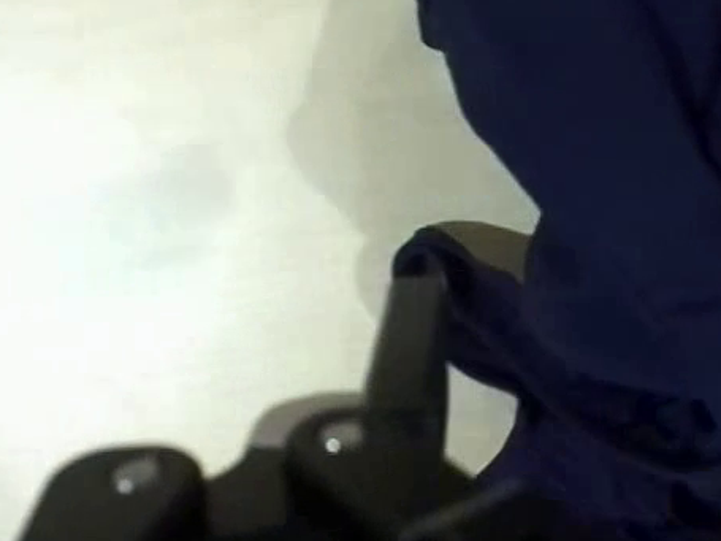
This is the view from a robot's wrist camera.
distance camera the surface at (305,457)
11.5 centimeters.
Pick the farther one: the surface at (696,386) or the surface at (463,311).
The surface at (463,311).
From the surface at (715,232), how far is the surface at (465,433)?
18.1 centimeters.
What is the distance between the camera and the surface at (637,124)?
28.4 centimeters.
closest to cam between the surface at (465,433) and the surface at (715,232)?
The surface at (715,232).
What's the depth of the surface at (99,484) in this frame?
11.1 centimeters.
